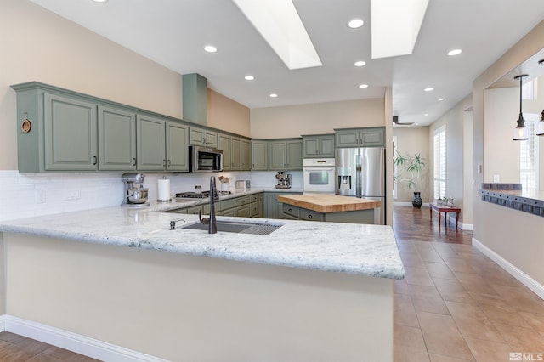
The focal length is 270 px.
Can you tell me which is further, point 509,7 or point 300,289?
point 509,7

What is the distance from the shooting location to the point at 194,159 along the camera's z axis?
13.3ft

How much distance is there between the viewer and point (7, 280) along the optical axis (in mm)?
2334

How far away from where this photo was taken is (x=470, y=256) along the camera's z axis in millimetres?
4160

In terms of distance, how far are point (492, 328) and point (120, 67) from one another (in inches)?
183

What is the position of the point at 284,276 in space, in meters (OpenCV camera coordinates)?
(0.07, 0.52, 1.48)

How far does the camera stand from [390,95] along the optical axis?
5109mm

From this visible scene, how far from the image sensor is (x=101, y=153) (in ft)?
8.99

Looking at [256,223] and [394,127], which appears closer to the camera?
[256,223]

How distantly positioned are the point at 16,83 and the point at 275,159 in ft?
15.0

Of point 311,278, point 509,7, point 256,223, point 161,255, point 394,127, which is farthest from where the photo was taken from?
point 394,127

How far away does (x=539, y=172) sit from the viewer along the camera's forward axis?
5148mm

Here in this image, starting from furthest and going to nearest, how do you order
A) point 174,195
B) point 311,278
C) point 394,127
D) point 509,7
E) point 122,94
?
1. point 394,127
2. point 174,195
3. point 122,94
4. point 509,7
5. point 311,278

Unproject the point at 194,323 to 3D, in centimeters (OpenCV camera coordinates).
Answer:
(-48, 88, 169)

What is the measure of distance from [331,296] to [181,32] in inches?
121

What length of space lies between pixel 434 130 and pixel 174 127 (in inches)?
319

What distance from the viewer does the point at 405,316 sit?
251 centimetres

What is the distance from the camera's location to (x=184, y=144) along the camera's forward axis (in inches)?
156

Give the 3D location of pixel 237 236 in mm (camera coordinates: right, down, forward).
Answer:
(-203, 328, 1610)

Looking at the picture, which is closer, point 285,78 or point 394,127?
point 285,78

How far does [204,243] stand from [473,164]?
16.1 ft

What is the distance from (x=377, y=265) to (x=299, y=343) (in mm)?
653

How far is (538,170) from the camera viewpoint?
515 centimetres
